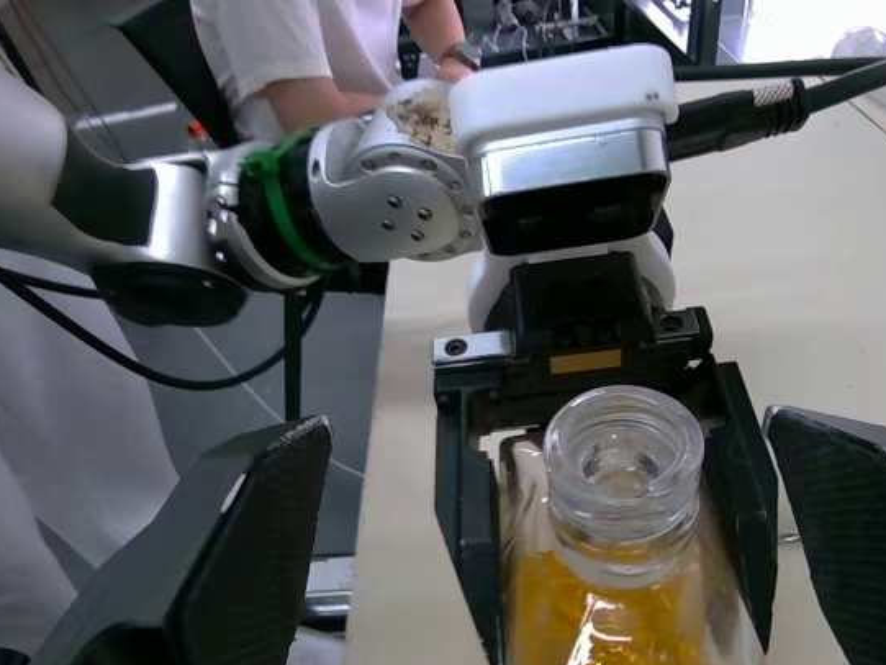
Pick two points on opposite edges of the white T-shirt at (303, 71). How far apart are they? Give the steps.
Real size ≈ 25.6 cm
Edge pixels: (213, 71), (397, 71)
Size in pixels = 397 - 213 = 184 px
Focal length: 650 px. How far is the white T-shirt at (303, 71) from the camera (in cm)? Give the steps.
Depth = focal length × real size / size in pixels = 650 × 25.6 / 184 = 90.4 cm
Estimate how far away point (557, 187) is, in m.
0.12
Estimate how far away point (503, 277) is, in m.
0.17
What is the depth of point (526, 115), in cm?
12.1
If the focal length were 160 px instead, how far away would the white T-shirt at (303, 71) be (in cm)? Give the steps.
Depth = focal length × real size / size in pixels = 160 × 25.6 / 184 = 22.3 cm
